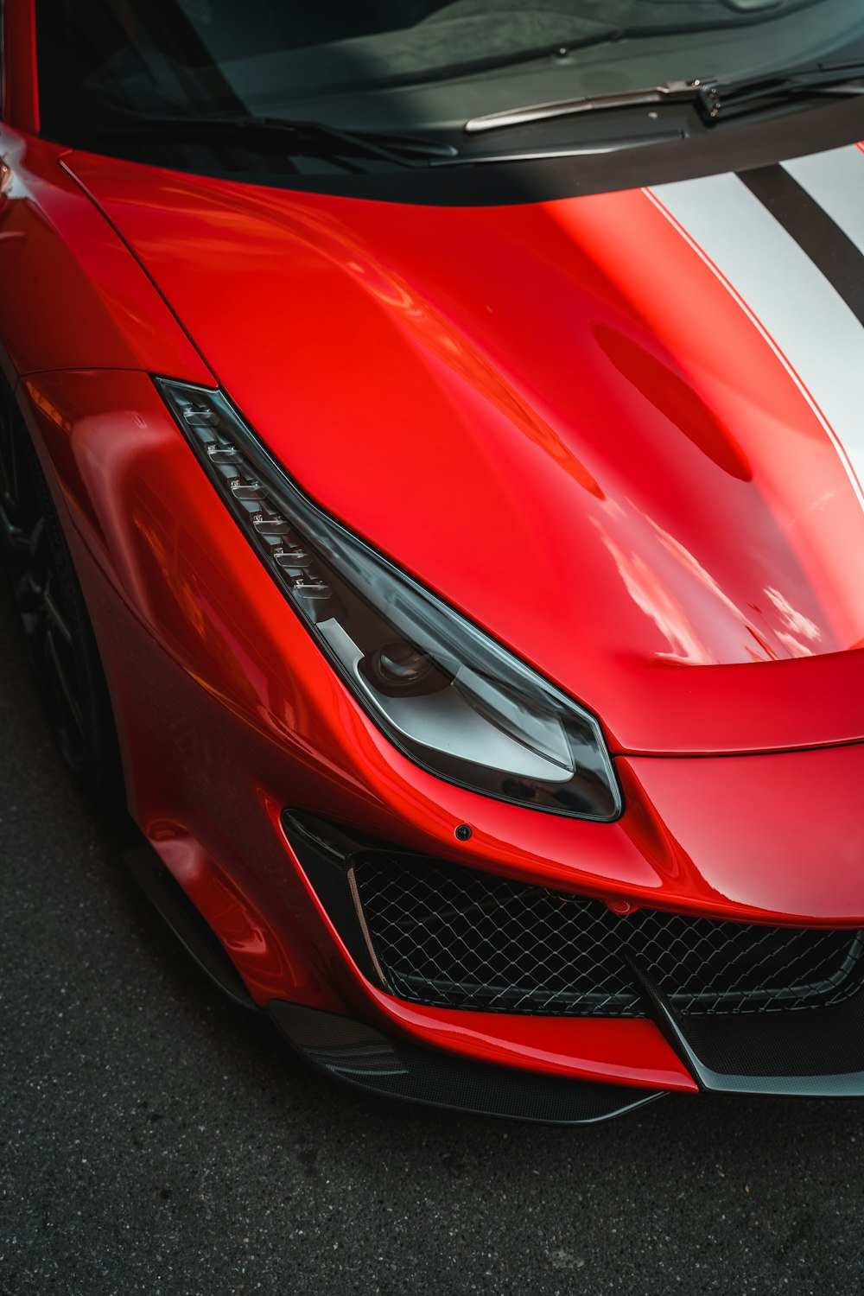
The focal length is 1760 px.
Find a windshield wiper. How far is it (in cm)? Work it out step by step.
Location: (282, 139)
Edge pixels: (100, 123), (457, 152)
Size in the image = √((457 − 100)² + (152 − 123)²) = 358 px
Physical size ≈ 52.8 cm
Depth = focal length × physical size / size in the image = 1760 × 52.8 / 358 = 259.6 cm
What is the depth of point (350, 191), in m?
2.537
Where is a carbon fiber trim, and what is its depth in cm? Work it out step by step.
Location: (446, 1073)
Edge pixels: (271, 1015), (659, 1096)
Size in the image = √((659 − 271)² + (1096 − 1015)²) = 396 px
Physical size ≈ 48.5 cm
Depth = focal length × physical size / size in the image = 1760 × 48.5 / 396 = 215.6 cm
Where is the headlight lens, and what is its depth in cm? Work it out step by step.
Location: (404, 639)
Edge pixels: (160, 390), (614, 818)
Size in the image = √((614 − 160)² + (818 − 390)²) = 624 px
Physical size ≈ 73.6 cm
Depth = focal length × physical size / size in the image = 1760 × 73.6 / 624 = 207.6 cm
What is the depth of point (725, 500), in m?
2.226
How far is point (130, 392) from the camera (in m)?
2.247
